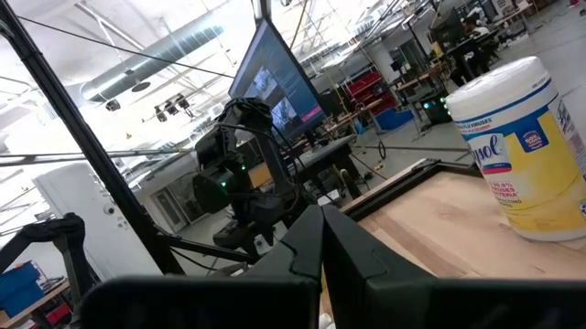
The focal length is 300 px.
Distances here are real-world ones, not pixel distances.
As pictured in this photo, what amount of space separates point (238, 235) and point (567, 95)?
424.1cm

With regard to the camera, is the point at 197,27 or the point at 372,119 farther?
the point at 372,119

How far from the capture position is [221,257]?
2.540ft

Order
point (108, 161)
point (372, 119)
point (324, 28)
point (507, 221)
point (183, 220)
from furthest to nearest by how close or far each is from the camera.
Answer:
1. point (372, 119)
2. point (324, 28)
3. point (183, 220)
4. point (108, 161)
5. point (507, 221)

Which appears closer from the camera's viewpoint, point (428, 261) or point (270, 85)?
point (428, 261)

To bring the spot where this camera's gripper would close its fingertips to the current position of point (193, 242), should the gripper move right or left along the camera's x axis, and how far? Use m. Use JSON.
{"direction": "left", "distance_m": 0.270}

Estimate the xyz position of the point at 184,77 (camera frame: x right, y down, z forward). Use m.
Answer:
(-1.755, -1.448, 4.786)

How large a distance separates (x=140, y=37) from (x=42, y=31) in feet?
3.276

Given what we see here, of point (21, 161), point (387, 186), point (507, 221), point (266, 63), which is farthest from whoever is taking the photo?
point (21, 161)

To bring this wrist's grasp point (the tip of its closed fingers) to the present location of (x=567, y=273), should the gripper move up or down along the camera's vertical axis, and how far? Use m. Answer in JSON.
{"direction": "down", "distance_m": 0.096}

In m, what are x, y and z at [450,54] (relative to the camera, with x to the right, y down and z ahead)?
(2.680, -1.904, 4.990)

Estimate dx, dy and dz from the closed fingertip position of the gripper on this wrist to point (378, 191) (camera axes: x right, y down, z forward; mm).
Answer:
(232, 52, 729)

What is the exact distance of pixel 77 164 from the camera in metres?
3.614

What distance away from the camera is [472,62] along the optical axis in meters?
5.058

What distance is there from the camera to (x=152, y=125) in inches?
185.32

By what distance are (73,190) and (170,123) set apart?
1718 mm

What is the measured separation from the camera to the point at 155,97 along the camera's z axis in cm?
473.5

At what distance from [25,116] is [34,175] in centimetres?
74.6

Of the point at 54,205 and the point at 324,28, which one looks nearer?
the point at 54,205

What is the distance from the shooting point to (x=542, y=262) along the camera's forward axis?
0.344 m

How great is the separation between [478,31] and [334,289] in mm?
6179

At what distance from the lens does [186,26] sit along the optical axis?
3.708 m

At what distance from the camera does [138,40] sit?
11.645ft

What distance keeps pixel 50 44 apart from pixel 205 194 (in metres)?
3.449

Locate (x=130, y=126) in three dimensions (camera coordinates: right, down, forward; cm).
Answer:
(-251.1, -61.8, 456.0)

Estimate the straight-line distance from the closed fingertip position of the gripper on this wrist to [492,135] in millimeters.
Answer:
333

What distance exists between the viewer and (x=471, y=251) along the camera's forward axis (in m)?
0.428
